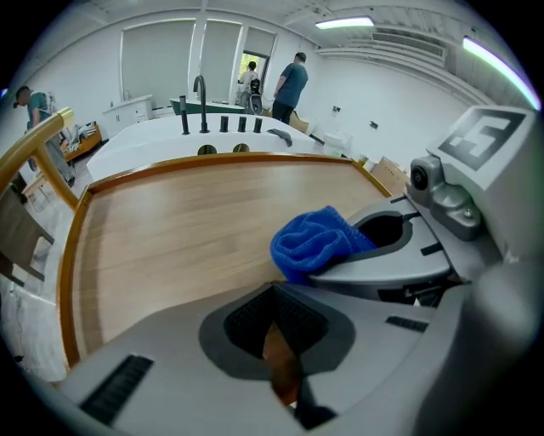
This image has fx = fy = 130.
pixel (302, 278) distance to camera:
3.9 inches
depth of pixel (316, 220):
4.2 inches
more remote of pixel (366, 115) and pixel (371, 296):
pixel (366, 115)
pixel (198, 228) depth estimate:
5.0 inches
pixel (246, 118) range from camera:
23.8 inches
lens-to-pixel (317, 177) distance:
9.7 inches
